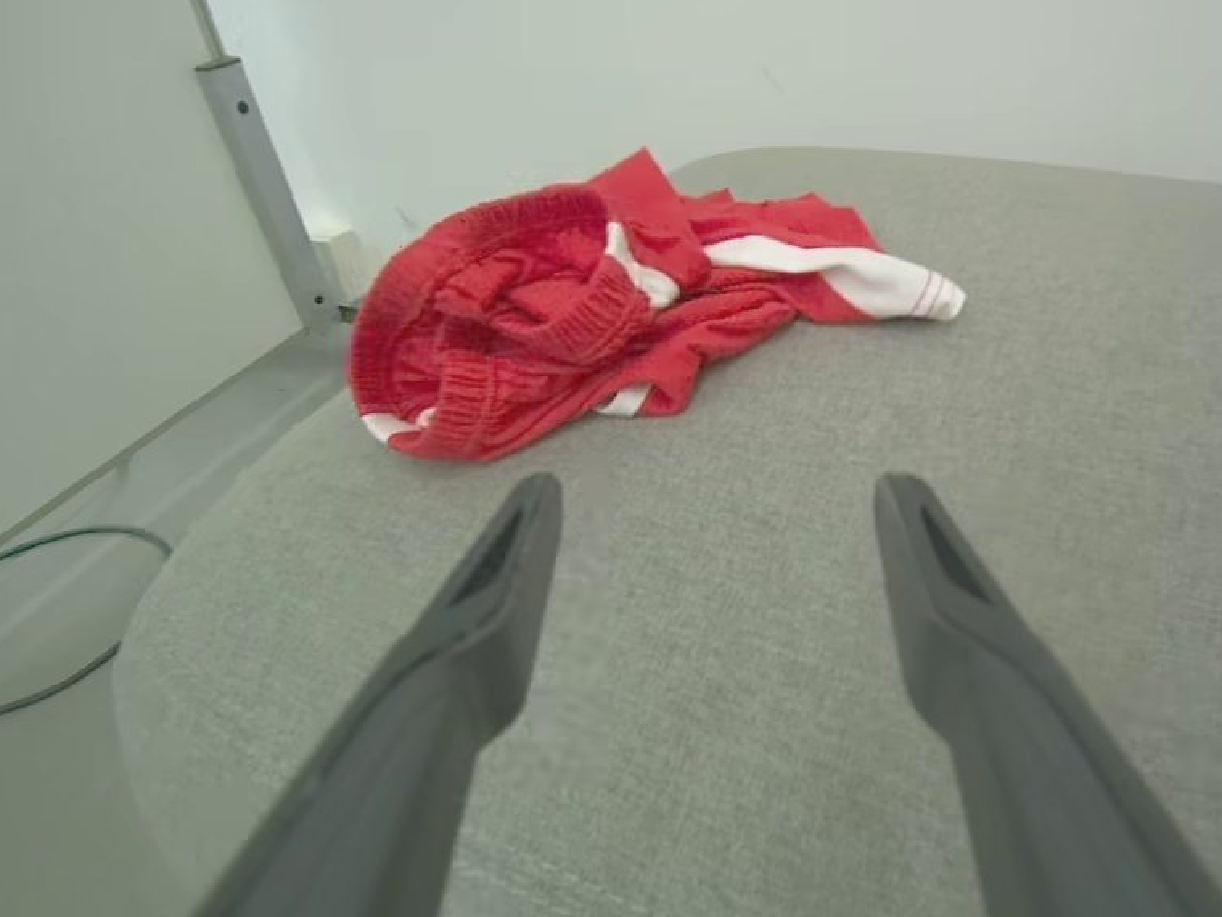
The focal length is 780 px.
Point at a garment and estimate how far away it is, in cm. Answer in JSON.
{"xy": [536, 322], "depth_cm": 27.0}
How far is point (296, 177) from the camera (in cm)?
86.4
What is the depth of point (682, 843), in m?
0.187
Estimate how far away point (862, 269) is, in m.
0.296
